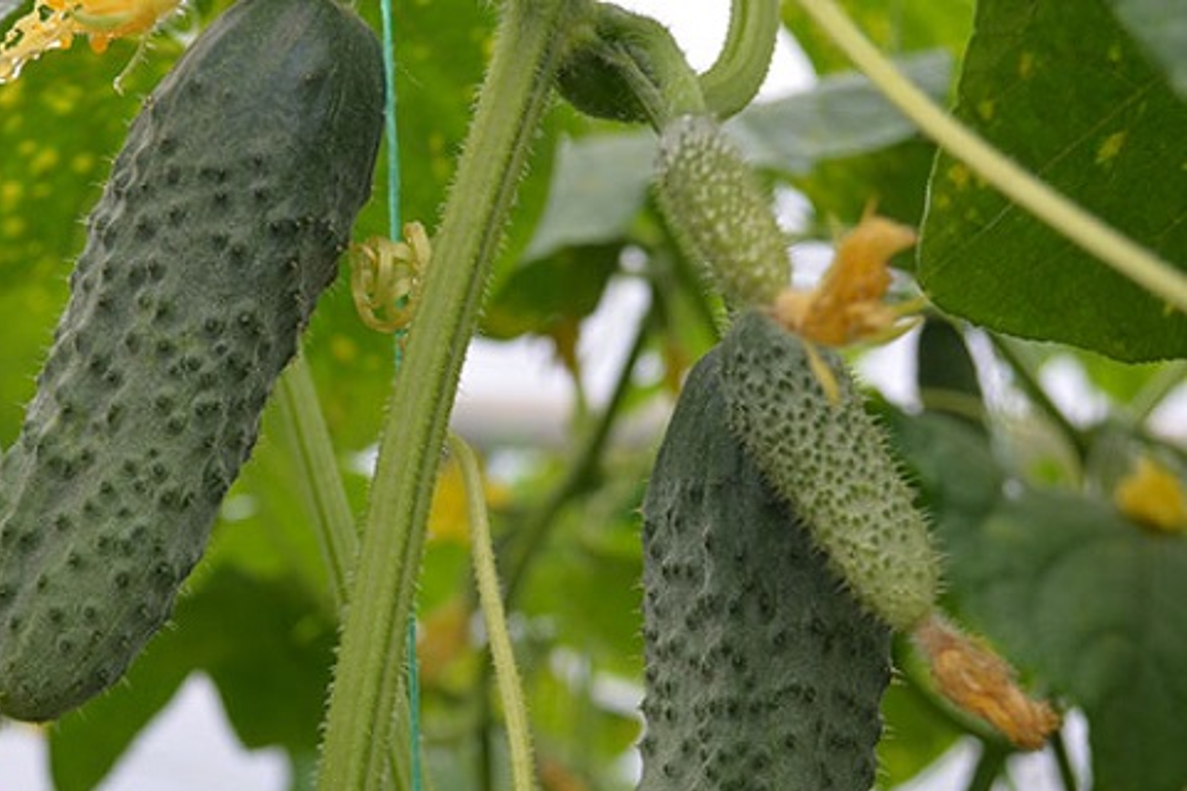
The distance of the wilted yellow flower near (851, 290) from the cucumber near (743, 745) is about 3 in.
